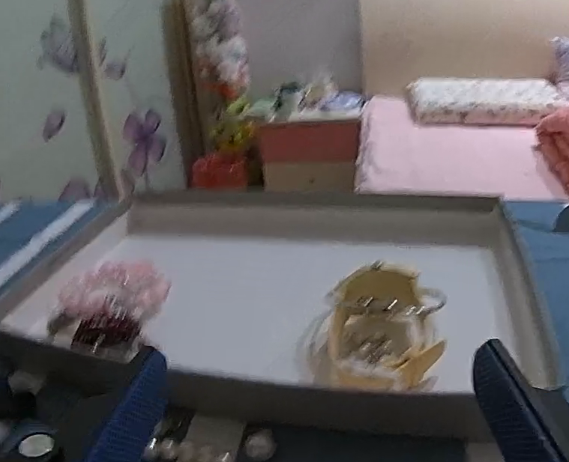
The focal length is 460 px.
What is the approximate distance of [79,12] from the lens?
1.368m

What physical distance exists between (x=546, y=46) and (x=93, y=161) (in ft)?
6.582

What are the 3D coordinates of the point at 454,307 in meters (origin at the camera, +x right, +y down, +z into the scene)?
(0.104, 0.047, 0.269)

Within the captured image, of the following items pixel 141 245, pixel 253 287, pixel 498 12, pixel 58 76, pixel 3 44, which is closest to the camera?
pixel 253 287

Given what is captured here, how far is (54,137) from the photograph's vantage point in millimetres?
1349

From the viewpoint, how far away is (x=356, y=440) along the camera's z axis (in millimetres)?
192

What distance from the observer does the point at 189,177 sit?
7.636 feet

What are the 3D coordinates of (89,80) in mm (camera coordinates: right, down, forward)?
(-699, -528, 1483)

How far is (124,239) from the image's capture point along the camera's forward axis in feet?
1.324

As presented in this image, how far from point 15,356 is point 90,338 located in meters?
0.052

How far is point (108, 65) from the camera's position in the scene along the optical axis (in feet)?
5.152

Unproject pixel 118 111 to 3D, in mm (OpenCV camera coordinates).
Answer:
(-646, -454, 1666)

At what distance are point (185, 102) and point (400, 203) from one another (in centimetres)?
208.5

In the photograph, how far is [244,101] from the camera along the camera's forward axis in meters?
2.136

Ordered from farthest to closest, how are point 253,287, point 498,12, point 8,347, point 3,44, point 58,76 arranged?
point 498,12 → point 58,76 → point 3,44 → point 253,287 → point 8,347

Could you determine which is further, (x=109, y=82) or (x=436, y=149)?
(x=109, y=82)

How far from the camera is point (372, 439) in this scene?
0.630 feet

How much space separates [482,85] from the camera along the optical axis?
5.916 ft

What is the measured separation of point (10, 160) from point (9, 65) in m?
0.277

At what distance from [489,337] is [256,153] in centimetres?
197.3

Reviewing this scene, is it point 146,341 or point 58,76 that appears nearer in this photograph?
point 146,341

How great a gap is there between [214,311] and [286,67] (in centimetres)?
207.3

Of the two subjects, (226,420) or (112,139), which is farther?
(112,139)
